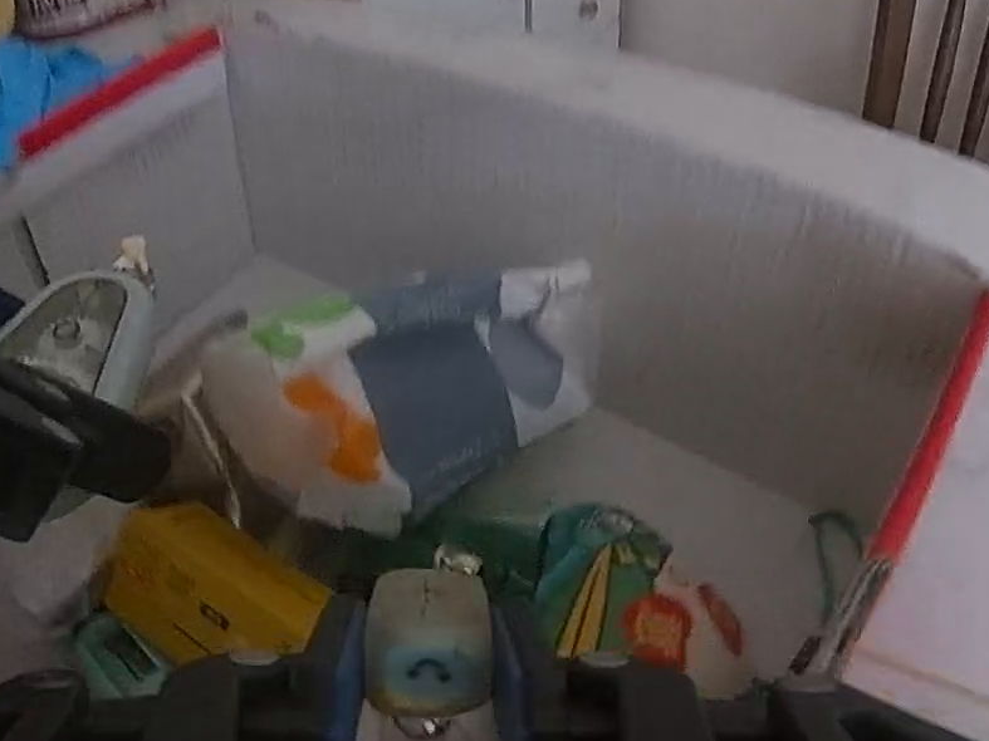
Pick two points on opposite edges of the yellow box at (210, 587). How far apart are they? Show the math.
Physical size ~ 4.0 cm
Endpoints: (164, 655), (247, 536)
Size in pixels = sqrt((247 - 164)**2 + (655 - 536)**2) = 145 px
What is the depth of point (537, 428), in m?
0.278
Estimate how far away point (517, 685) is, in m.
0.105
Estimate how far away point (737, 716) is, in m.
0.088
